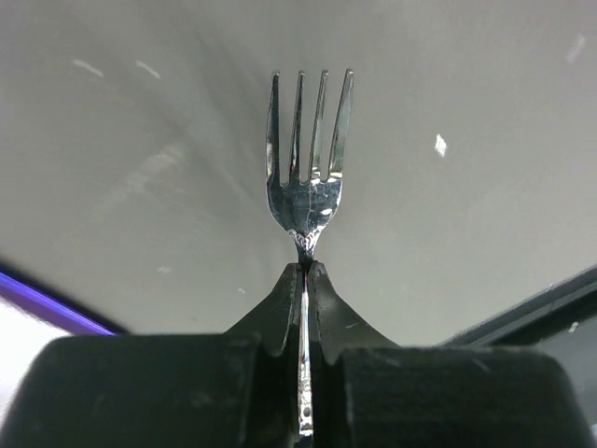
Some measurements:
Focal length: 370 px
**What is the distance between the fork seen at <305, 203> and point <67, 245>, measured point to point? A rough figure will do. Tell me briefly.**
12 cm

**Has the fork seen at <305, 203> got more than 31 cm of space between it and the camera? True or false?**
false

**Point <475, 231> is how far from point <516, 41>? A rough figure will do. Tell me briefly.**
Close to 9 cm.

